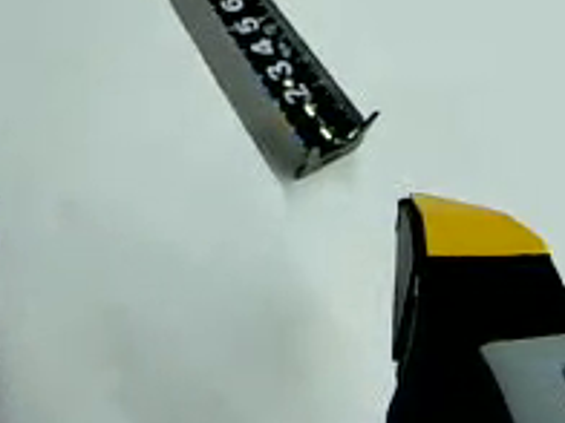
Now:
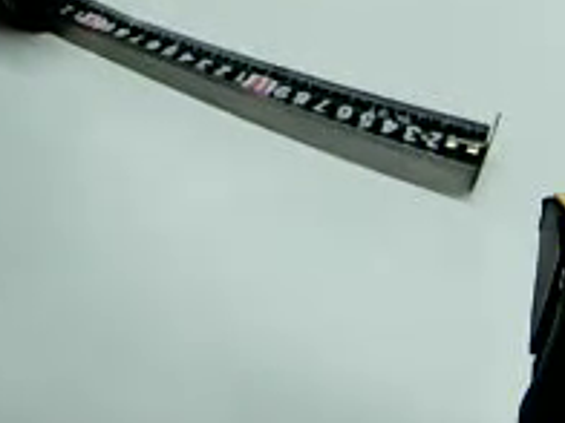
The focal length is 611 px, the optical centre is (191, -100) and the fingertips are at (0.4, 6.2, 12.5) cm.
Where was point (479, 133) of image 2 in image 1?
[347, 121]
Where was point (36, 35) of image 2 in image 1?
out of view
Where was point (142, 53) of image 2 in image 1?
out of view
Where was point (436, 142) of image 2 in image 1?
[296, 97]
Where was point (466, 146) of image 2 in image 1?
[322, 124]
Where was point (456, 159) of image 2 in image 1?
[299, 133]
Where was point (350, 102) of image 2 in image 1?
out of view
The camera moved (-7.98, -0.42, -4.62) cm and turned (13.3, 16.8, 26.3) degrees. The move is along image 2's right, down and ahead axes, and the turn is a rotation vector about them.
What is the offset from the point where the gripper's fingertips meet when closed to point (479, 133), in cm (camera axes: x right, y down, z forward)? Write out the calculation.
In image 1: (347, 121)
Lens distortion: too large to triangulate
Estimated depth ≈ 20.7 cm
Right of the camera ≈ 11.2 cm
Down from the camera ≈ 9.1 cm
From the fingertips = (right, down, depth) − fingertips = (11.2, 9.1, 20.7) − (0.4, 6.2, 12.5) = (10.8, 2.9, 8.2) cm
Is that point where the fingertips would close? no
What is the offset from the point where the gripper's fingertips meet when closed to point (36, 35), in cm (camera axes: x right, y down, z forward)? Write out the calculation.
In image 1: out of view, so can't triangulate
Estimated depth ≈ 31.4 cm
Right of the camera ≈ -8.3 cm
Down from the camera ≈ 7.3 cm
From the fingertips = (right, down, depth) − fingertips = (-8.3, 7.3, 31.4) − (0.4, 6.2, 12.5) = (-8.7, 1.1, 18.9) cm
Is that point where the fingertips would close? no
